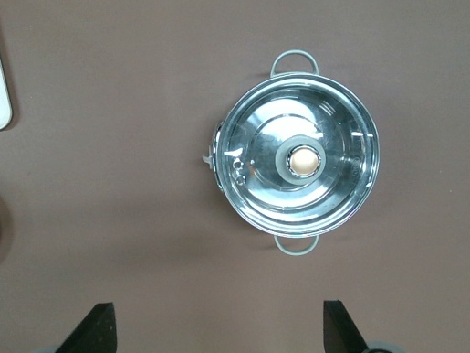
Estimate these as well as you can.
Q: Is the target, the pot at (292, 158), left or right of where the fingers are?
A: right
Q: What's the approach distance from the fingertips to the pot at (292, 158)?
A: about 35.5 cm
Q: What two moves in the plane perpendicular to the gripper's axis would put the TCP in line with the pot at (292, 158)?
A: right by 8.5 cm / up by 4.8 cm
